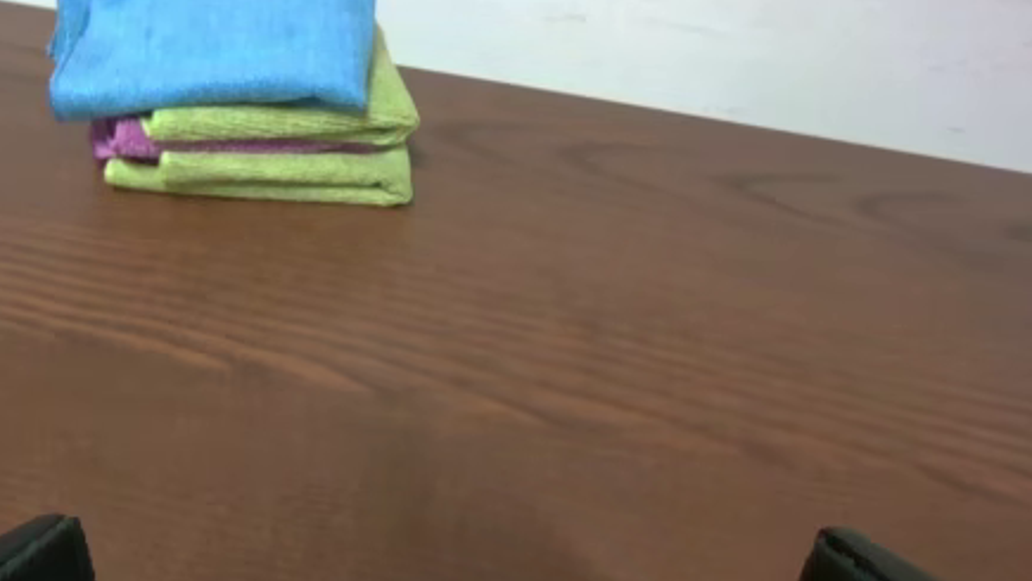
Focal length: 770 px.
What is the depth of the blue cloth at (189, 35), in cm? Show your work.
Real size ≈ 17.2 cm
Edges: (53, 40), (373, 29)
Size in the image = √((373 - 53)² + (40 - 29)²) = 320 px
Distance = focal length · real size / size in the image = 770 · 17.2 / 320 = 41.4 cm
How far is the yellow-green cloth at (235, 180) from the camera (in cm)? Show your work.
Real size ≈ 16.2 cm
Edges: (110, 184), (409, 175)
Size in the image = √((409 - 110)² + (184 - 175)²) = 299 px
Distance = focal length · real size / size in the image = 770 · 16.2 / 299 = 41.7 cm
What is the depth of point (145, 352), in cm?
33.2
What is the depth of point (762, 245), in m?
0.465
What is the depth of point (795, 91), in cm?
61.5
